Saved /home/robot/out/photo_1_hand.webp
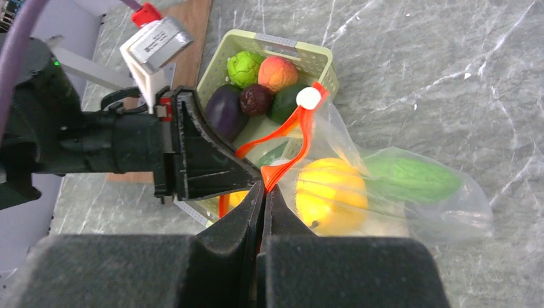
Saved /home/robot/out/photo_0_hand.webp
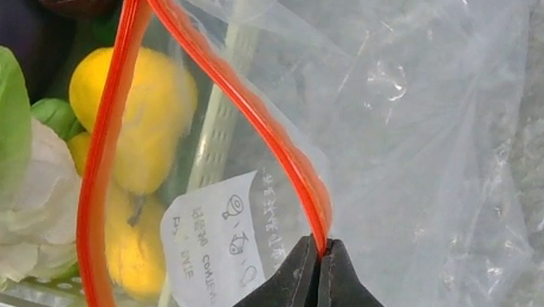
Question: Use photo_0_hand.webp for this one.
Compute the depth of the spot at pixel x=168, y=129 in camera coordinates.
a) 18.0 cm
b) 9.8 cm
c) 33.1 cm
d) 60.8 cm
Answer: c) 33.1 cm

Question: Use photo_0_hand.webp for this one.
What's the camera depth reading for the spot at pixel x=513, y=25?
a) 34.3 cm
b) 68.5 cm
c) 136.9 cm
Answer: a) 34.3 cm

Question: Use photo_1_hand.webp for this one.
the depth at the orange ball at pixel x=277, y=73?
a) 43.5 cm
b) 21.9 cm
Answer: a) 43.5 cm

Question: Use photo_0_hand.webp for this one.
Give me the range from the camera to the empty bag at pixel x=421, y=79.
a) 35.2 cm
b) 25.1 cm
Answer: a) 35.2 cm

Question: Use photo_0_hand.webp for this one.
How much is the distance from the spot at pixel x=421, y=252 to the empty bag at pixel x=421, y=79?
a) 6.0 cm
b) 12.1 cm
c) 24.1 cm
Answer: b) 12.1 cm

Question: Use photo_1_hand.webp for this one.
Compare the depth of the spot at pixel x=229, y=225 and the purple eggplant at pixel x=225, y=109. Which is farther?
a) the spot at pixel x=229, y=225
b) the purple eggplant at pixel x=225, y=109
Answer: b) the purple eggplant at pixel x=225, y=109

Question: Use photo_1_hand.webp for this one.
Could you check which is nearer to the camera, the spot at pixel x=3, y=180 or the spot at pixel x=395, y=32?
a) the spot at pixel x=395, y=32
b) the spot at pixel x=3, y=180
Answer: b) the spot at pixel x=3, y=180

